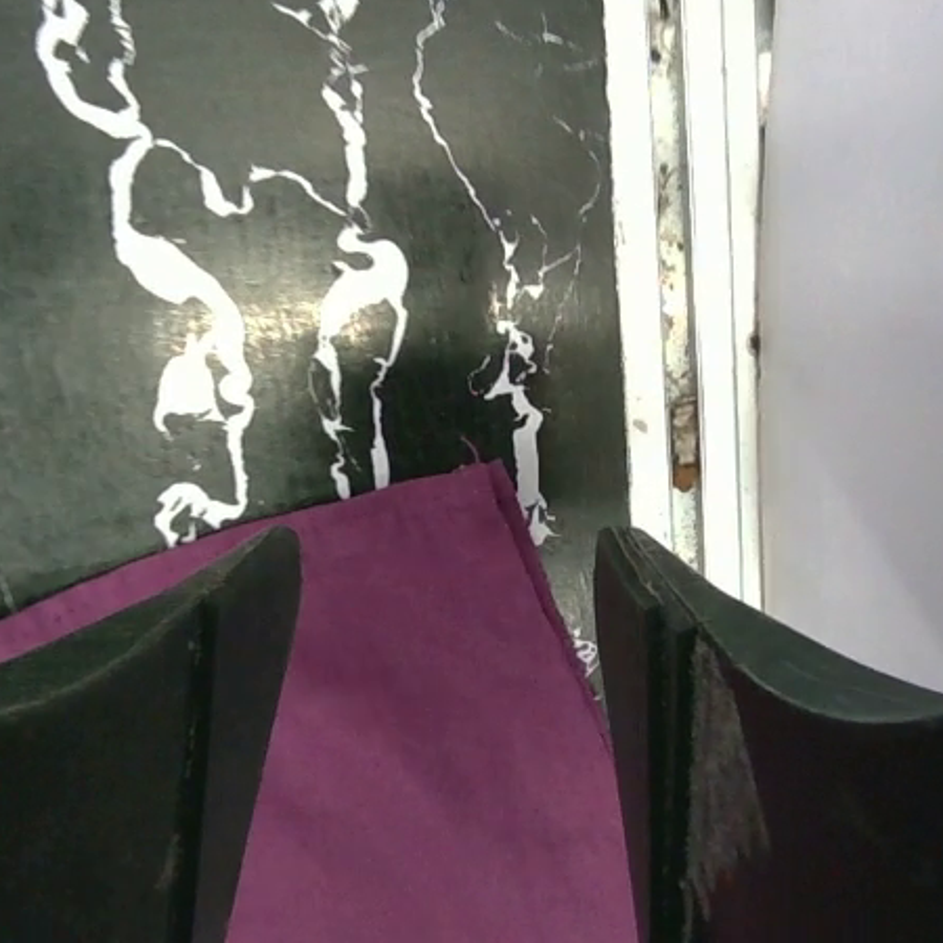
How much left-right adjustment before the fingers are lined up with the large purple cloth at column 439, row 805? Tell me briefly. Around 6 millimetres to the left.
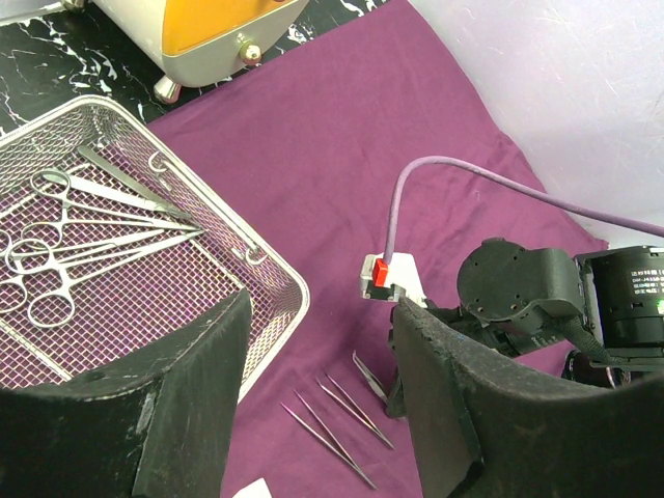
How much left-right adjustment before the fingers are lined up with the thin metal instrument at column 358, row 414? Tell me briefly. Around 36 millimetres to the right.
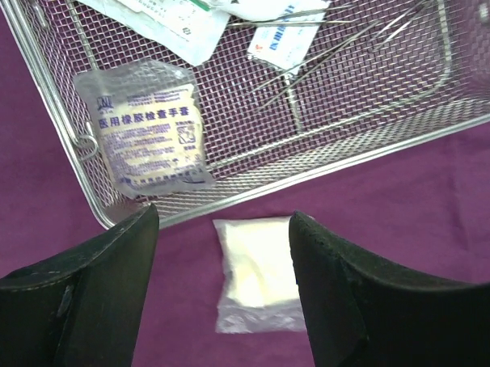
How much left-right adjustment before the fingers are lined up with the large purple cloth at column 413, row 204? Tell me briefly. Around 192 millimetres to the right.
